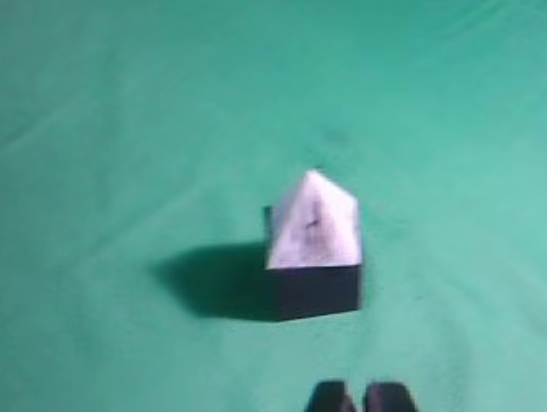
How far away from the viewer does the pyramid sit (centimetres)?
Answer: 53.2 cm
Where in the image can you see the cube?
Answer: (319, 286)
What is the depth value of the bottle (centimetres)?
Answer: No bottle in view, so I can't say.
